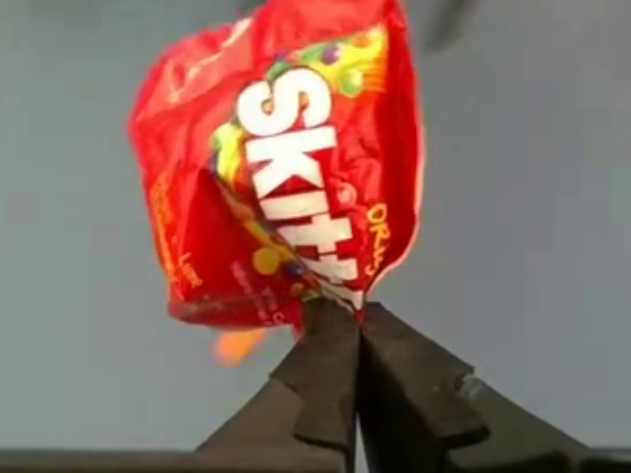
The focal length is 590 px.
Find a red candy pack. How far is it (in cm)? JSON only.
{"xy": [276, 129], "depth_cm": 9.7}
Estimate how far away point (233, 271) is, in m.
0.106
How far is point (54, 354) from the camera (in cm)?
24.7
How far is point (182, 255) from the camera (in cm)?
10.5
